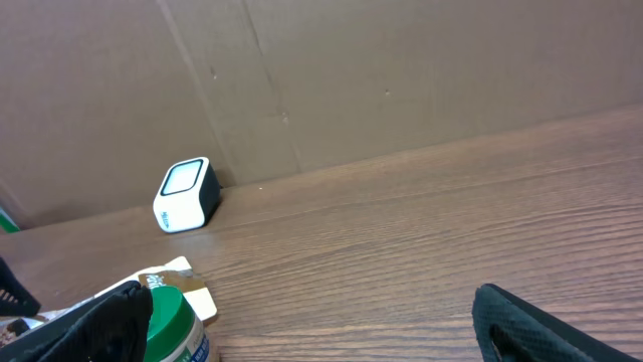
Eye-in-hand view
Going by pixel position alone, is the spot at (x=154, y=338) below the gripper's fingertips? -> Yes.
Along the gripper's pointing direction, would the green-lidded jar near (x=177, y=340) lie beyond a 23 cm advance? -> No
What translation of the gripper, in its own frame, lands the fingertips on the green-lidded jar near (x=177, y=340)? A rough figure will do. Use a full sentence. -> In the end effector's own frame, reaching the green-lidded jar near (x=177, y=340) takes a move of 11 cm to the left, 15 cm down and 11 cm forward.
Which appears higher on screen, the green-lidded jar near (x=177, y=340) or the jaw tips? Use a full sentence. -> The jaw tips are higher in the picture.
